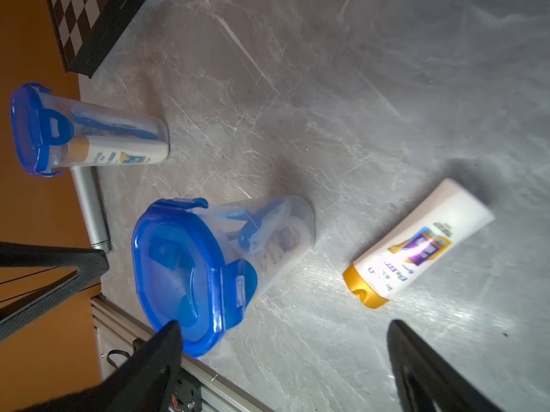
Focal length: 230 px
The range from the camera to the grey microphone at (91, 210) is 49.0cm.
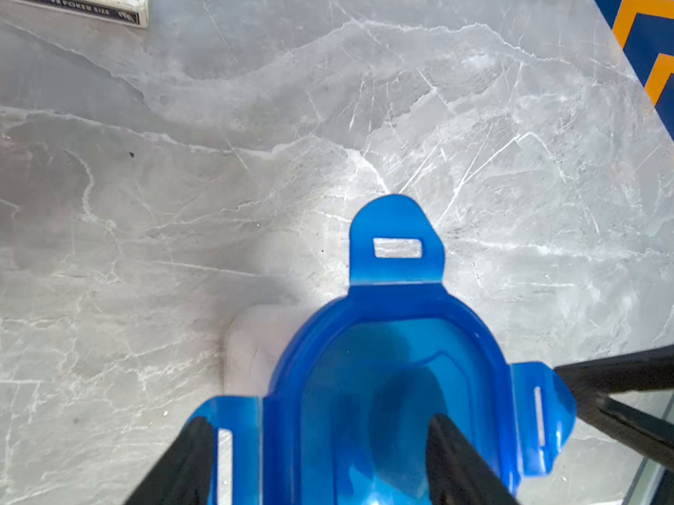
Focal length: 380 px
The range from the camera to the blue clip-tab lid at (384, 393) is 10.9cm.
